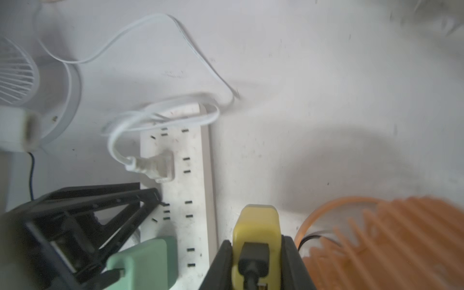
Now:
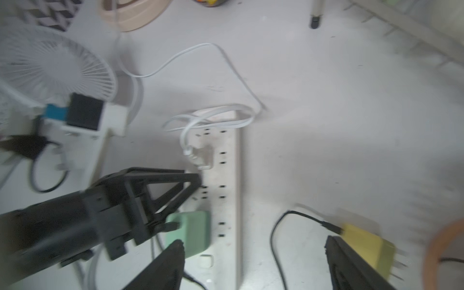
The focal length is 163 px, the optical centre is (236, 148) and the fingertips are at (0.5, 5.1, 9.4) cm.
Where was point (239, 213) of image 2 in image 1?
[213, 232]
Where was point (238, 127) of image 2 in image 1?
[204, 123]
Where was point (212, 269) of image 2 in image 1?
out of view
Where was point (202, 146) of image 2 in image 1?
[157, 152]
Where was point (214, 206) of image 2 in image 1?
[180, 228]
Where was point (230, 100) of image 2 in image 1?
[195, 88]
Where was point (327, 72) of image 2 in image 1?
[310, 47]
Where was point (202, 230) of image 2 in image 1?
[164, 264]
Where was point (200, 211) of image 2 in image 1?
[160, 239]
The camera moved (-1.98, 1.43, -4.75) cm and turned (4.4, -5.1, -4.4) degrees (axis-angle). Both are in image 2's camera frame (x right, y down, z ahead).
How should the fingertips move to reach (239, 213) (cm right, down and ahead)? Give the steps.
Match in image 1: (213, 232)
Lens distortion: small
Without the rotation = (213, 232) rotated by (-4.4, 5.1, 4.4) degrees = (220, 246)
Parallax in y = 246 − 213 = 33 px
Pixels from centre = 246 − 148 = 98 px
Depth = (focal length × move down − pixels from centre × move ahead) / parallax = (163 × 1.43 − 98 × (-4.75)) / 33 = (233.09 − (-465.5)) / 33 = 698.59 / 33 = 21.2 cm
Right of the camera ≈ 0.3 cm
Down from the camera ≈ 7.9 cm
Offset = (right, down, depth) − fingertips = (0.3, 7.9, 21.2) − (0.5, 5.1, 9.4) = (-0.2, 2.8, 11.8) cm
Is that point where the fingertips would close? no
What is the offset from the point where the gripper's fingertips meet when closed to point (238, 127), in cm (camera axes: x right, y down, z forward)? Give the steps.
Match in image 1: (204, 123)
Lens distortion: small
Without the rotation = (204, 123) rotated by (-4.4, 5.1, 4.4) degrees = (221, 134)
Parallax in x = 221 − 238 = -17 px
Pixels from centre = 221 − 236 = -15 px
Depth = (focal length × move right − pixels from centre × move ahead) / parallax = (163 × (-1.98) − (-15) × (-4.75)) / (-17) = (-322.74 − 71.25) / (-17) = -393.99 / (-17) = 23.2 cm
Right of the camera ≈ 0.3 cm
Down from the camera ≈ -2.8 cm
Offset = (right, down, depth) − fingertips = (0.3, -2.8, 23.2) − (0.5, 5.1, 9.4) = (-0.2, -7.9, 13.8) cm
Is that point where the fingertips would close? no
